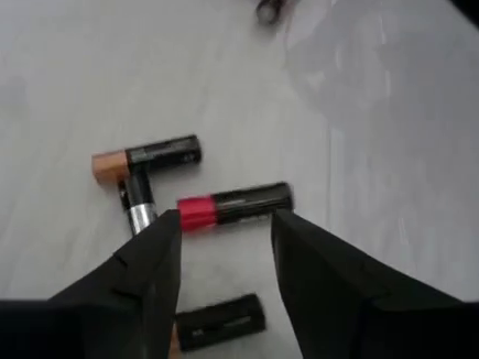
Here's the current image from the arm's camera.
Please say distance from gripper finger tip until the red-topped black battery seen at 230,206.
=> Roughly 38 millimetres.
